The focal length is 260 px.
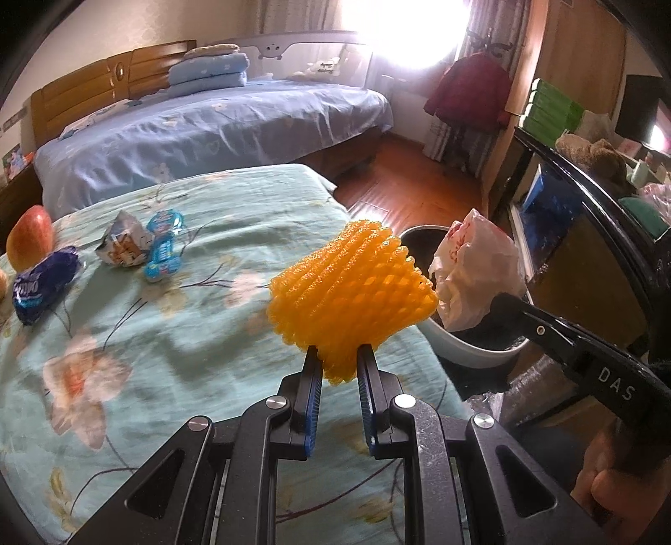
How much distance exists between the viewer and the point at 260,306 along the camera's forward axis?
0.178 metres

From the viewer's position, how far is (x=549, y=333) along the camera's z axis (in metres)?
0.096

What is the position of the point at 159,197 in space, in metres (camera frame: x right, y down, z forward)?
(-0.236, -0.118, 0.263)

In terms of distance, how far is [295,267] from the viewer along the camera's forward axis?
0.380 ft

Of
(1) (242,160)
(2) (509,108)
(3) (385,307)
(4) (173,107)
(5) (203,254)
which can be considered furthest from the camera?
(2) (509,108)

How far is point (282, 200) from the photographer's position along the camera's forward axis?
27.9 centimetres

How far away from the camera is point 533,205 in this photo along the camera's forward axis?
0.700m

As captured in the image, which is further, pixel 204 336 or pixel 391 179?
pixel 391 179

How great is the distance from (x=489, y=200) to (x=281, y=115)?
1187mm

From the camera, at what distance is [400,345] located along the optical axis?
17.4 cm

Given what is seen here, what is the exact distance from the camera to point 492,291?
130mm

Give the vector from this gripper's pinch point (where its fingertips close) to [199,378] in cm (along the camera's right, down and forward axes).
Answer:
(-8.9, 2.4, 1.0)

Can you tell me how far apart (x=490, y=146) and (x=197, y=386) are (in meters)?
2.322

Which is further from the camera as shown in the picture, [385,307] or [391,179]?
[391,179]

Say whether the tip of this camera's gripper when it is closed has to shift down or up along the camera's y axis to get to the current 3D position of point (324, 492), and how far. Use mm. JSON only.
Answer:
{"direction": "down", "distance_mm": 76}

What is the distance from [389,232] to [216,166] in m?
0.549

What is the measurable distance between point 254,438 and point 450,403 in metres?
0.136

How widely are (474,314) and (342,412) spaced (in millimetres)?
96

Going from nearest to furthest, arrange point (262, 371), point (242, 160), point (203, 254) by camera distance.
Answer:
point (262, 371), point (203, 254), point (242, 160)

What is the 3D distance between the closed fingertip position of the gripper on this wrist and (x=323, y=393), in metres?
0.035

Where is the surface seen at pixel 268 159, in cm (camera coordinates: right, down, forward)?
(-20.9, -37.4, 66.7)

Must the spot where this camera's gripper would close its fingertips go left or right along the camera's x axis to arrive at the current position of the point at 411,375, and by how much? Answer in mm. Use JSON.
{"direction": "right", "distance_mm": 47}

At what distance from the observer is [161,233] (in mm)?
200

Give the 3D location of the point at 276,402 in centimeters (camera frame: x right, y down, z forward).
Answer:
(-2.1, 3.8, 7.7)

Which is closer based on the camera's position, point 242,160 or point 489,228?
point 489,228

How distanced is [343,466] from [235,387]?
8.0 centimetres

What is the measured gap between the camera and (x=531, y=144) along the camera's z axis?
0.722m
